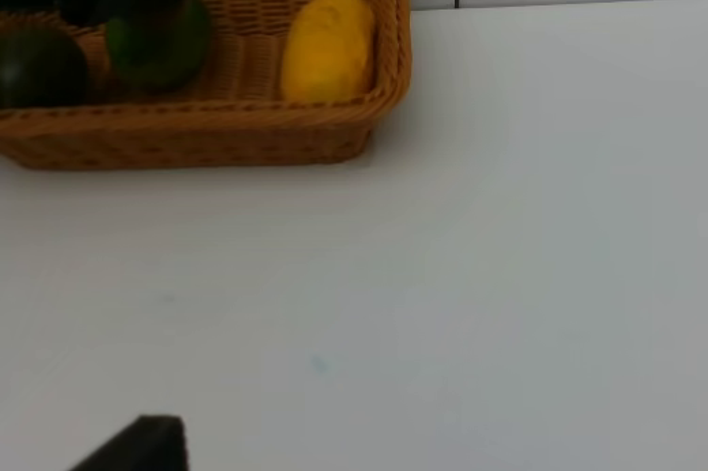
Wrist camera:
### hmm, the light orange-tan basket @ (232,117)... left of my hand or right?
Left.

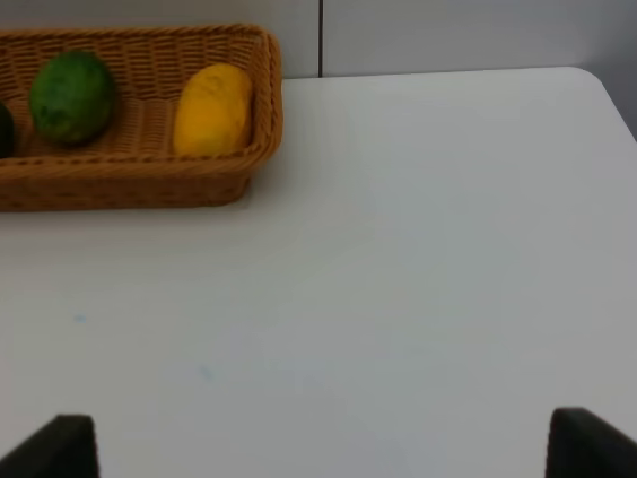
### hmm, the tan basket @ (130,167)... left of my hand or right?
Left.

